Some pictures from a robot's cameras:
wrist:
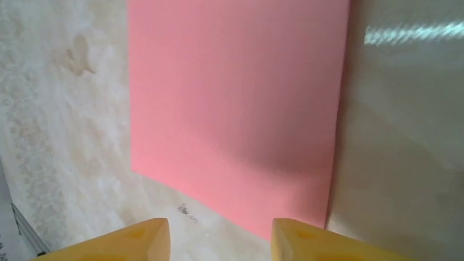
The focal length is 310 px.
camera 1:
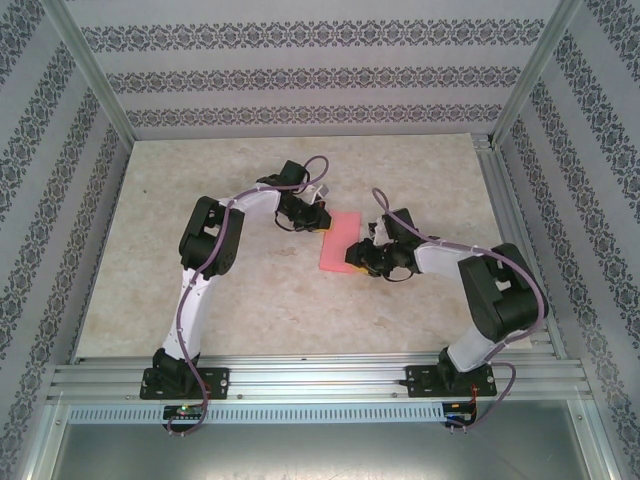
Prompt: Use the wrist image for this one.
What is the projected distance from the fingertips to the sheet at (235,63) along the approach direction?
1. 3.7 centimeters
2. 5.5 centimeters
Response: 1

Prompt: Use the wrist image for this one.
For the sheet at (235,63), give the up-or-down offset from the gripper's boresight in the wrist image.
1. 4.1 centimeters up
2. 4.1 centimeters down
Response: 1

